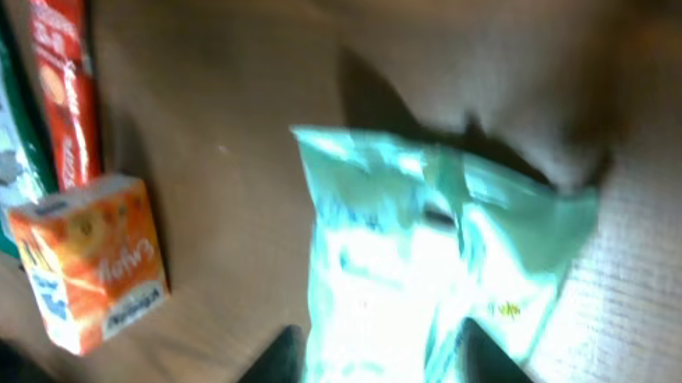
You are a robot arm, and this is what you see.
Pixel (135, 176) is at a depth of 22.6 cm.
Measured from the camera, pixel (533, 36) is 10.2 cm away.
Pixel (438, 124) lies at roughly 12.5 cm from the camera.
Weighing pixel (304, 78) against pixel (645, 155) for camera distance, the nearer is pixel (645, 155).
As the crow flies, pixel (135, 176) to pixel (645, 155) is 21.2 cm.
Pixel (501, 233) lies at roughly 10.5 cm from the camera.
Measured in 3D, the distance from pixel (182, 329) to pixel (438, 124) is 20.9 cm.
